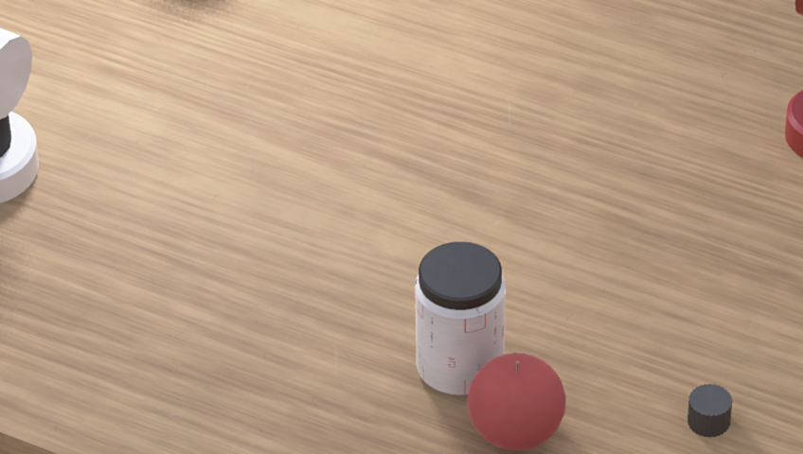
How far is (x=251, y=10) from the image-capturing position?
3128 millimetres

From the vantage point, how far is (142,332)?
2831 mm

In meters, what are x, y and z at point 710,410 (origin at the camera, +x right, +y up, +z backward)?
(0.254, -0.150, -2.723)

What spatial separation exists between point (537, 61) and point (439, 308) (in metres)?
0.44

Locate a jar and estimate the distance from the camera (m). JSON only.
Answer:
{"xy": [458, 314], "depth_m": 2.703}

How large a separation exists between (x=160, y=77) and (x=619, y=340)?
531 millimetres

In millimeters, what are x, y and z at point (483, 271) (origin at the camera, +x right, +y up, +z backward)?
(67, -37, -2712)

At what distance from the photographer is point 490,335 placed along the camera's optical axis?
8.957ft

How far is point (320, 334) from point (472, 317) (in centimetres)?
17.8

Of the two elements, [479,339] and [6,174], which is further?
[6,174]

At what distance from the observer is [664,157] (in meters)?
2.98

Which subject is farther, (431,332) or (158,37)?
(158,37)

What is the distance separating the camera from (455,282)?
270.4 centimetres

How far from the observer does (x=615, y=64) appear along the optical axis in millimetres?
3067

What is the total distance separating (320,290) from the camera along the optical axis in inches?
112.74

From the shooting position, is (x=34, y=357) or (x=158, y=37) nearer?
(x=34, y=357)

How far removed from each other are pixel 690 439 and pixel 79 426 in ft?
1.66

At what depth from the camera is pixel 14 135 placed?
2957 millimetres
